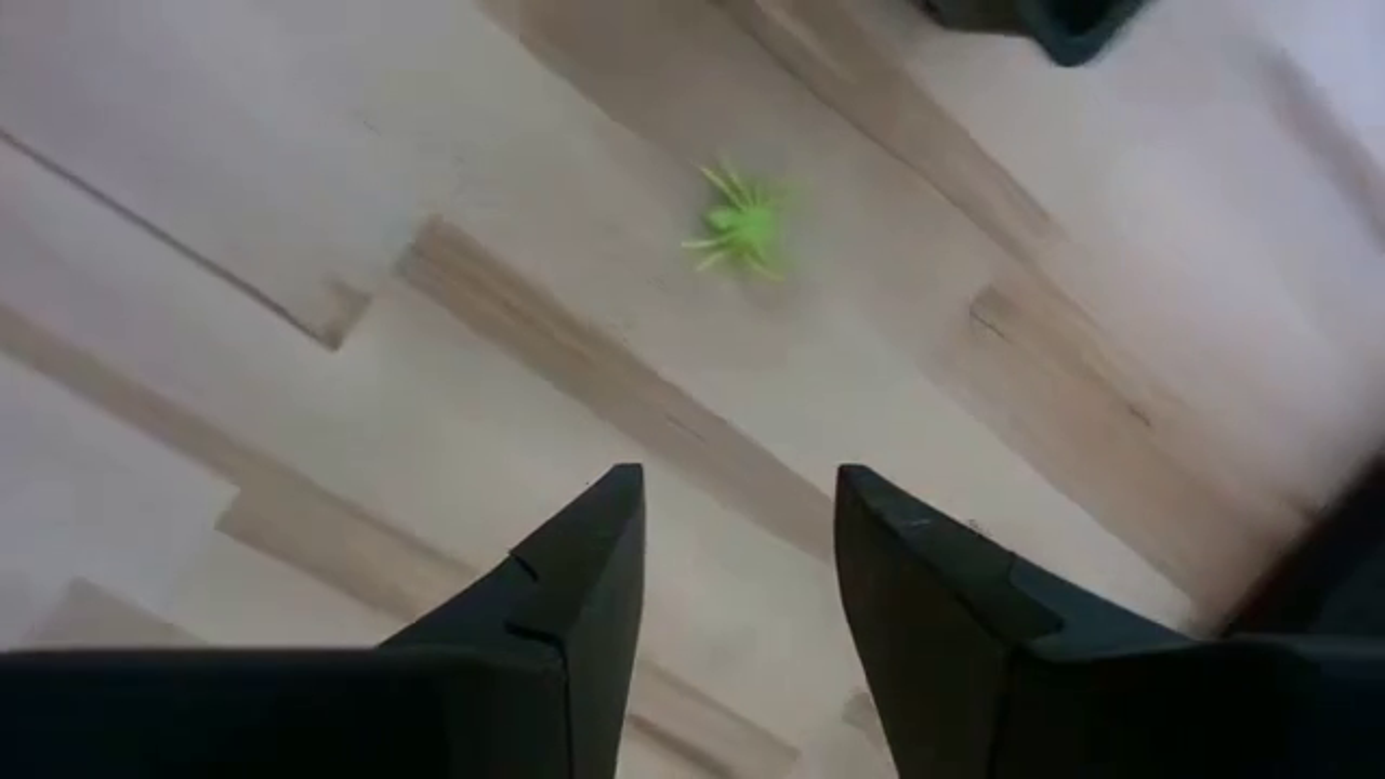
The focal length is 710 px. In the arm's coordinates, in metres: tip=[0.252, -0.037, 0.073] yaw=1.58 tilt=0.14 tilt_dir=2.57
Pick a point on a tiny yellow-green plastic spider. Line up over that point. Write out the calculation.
Tiny yellow-green plastic spider: at (739, 245)
Spot straight below the gripper: (704, 382)
Gap right in the picture ≈ 0.008 m
Gap up in the picture ≈ 0.036 m
Picture right, in the arm's axes = (cos(yaw), sin(yaw)) = (cos(1.58), sin(1.58)) = (-0.009, 1.000)
Picture up, in the arm's axes = (-sin(yaw), cos(yaw)) = (-1.000, -0.009)
Move = gap right × picture right + gap up × picture up = 0.008 × (-0.009, 1.000) + 0.036 × (-1.000, -0.009) = (-0.036, 0.008) m
New position = tip + move = (0.252, -0.037) + (-0.036, 0.008) = (0.216, -0.029) m
Distance to move = √((-0.036)² + 0.008²) = 0.037 m
Lined up before moving (within 0.02 m)? 0.037 ≥ 0.02, so no
